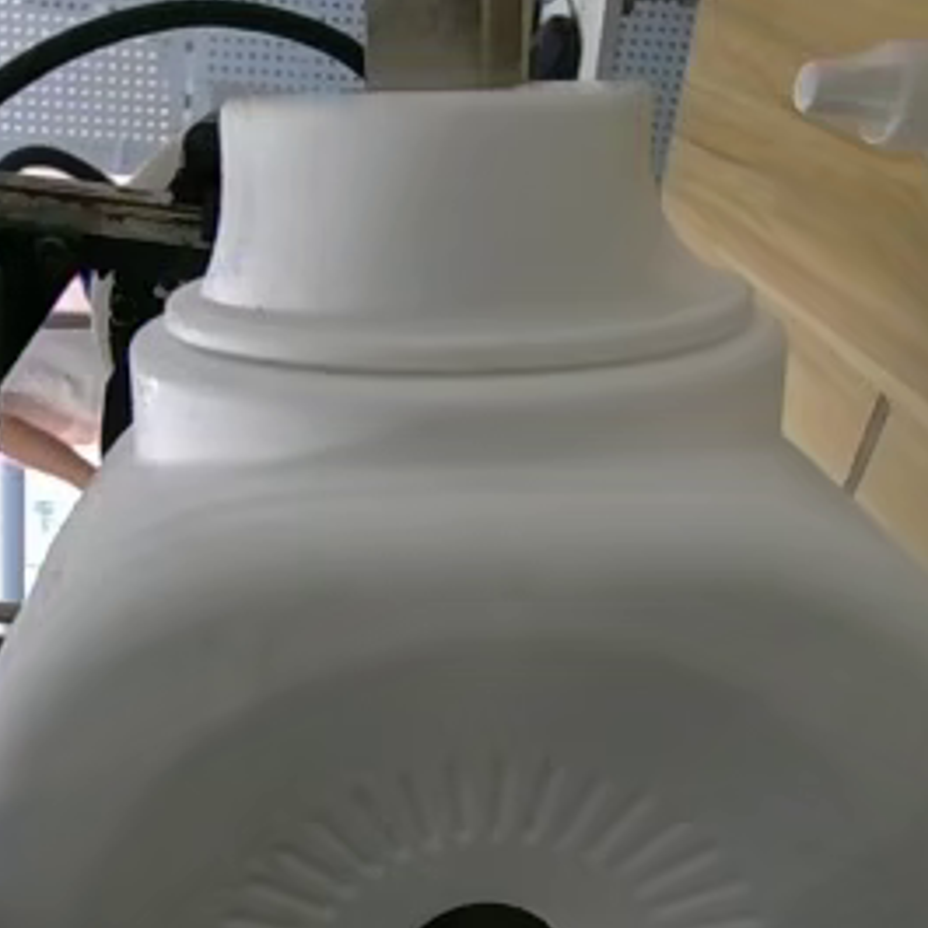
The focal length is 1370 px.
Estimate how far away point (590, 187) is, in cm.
6.7
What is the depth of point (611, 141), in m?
0.067
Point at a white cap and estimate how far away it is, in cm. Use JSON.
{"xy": [898, 96], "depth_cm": 35.1}
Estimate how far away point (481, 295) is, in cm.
6.7
